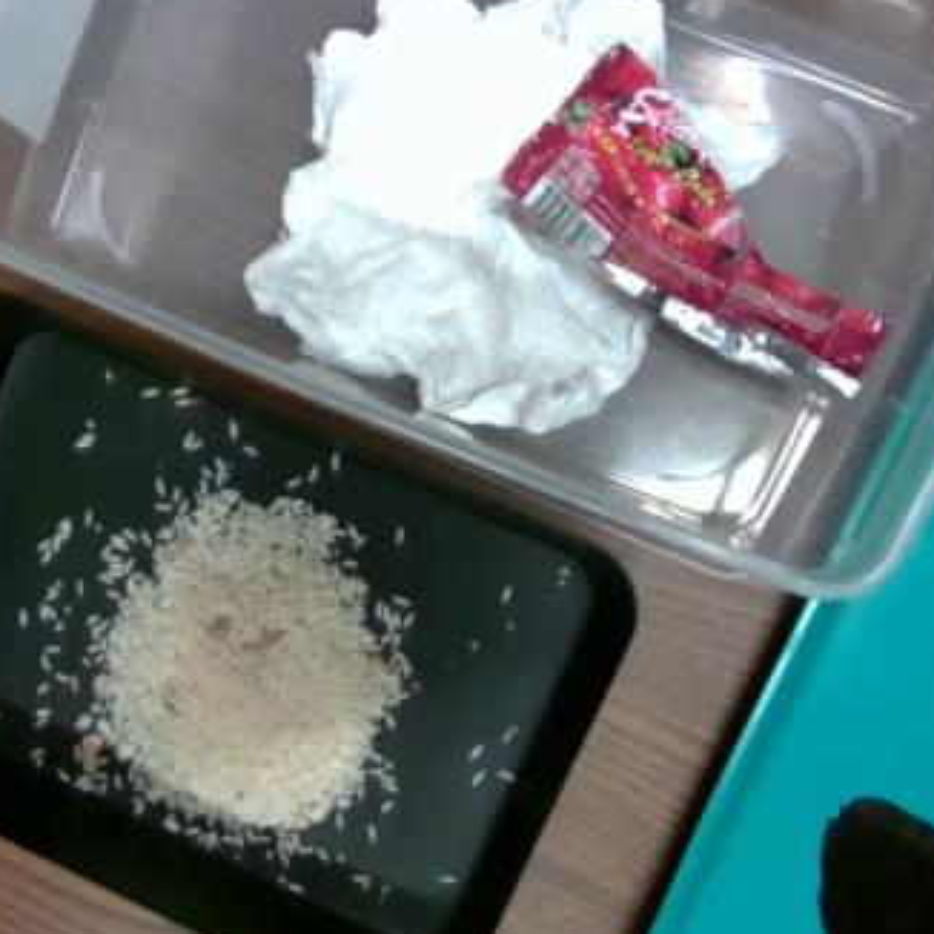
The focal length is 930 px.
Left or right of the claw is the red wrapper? Right.
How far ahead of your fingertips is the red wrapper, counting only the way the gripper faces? 260 millimetres.
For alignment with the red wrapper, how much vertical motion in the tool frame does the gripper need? Up: 35 millimetres.
